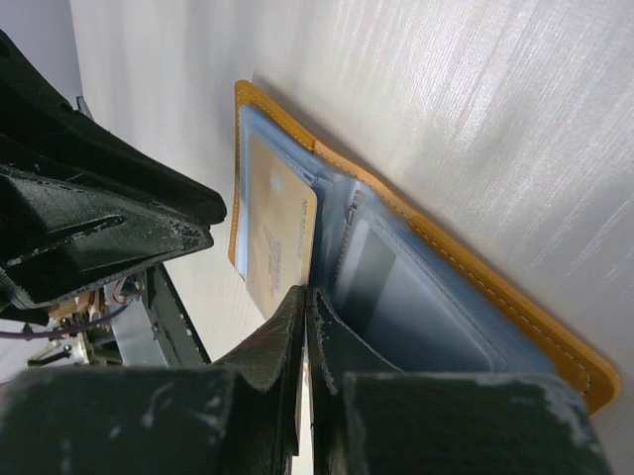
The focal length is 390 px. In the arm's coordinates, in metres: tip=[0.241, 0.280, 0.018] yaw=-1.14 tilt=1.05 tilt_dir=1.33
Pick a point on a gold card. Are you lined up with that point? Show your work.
Gold card: at (282, 203)
Spot straight below the gripper: (324, 288)
Error right in the image ~ -0.007 m
Error up in the image ~ 0.034 m
Image right, in the arm's axes = (cos(yaw), sin(yaw)) = (cos(-1.14), sin(-1.14)) = (0.418, -0.909)
Image up, in the arm's axes = (-sin(yaw), cos(yaw)) = (0.909, 0.418)
Move = error right * image right + error up * image up = -0.007 * (0.418, -0.909) + 0.034 * (0.909, 0.418) = (0.028, 0.021) m
Target = tip + move = (0.241, 0.280) + (0.028, 0.021) = (0.269, 0.301) m
Length of the move = sqrt(0.028**2 + 0.021**2) = 0.035 m
Lined up (within 0.02 m)? 0.035 >= 0.02, so no
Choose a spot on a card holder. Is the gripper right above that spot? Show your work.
Card holder: at (419, 297)
Spot straight below the gripper: (324, 288)
Error right in the image ~ 0.055 m
Error up in the image ~ 0.021 m (as if seen from straight overhead; perspective puts the point's pixel below the landing spot)
Image right, in the arm's axes = (cos(yaw), sin(yaw)) = (cos(-1.14), sin(-1.14)) = (0.418, -0.909)
Image up, in the arm's axes = (-sin(yaw), cos(yaw)) = (0.909, 0.418)
Move = error right * image right + error up * image up = 0.055 * (0.418, -0.909) + 0.021 * (0.909, 0.418) = (0.042, -0.041) m
Target = tip + move = (0.241, 0.280) + (0.042, -0.041) = (0.283, 0.239) m
Length of the move = sqrt(0.042**2 + (-0.041)**2) = 0.059 m
Lined up (within 0.02 m)? 0.059 >= 0.02, so no
